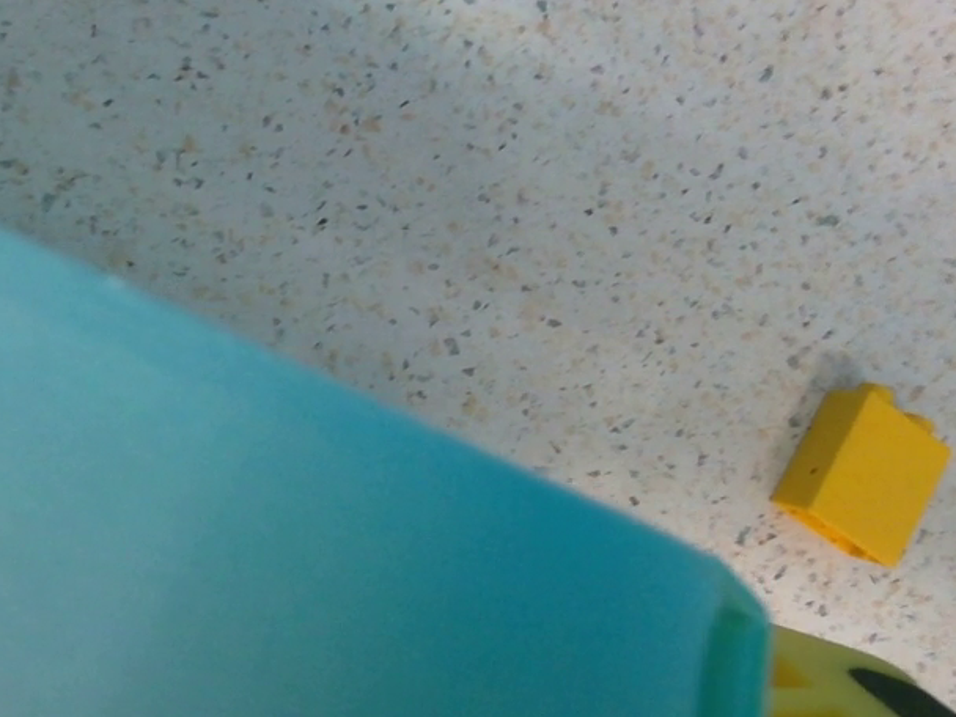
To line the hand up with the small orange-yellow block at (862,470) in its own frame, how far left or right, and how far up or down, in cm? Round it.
Right 11 cm, then down 2 cm.
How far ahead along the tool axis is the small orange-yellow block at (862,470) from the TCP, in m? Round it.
0.07 m.
